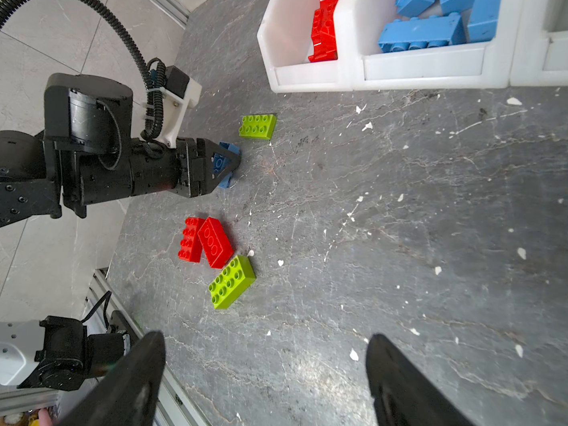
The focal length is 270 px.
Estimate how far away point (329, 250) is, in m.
0.272
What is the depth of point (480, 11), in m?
0.201
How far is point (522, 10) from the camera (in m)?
0.160
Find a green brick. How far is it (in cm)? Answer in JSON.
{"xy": [235, 278], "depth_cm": 32.1}
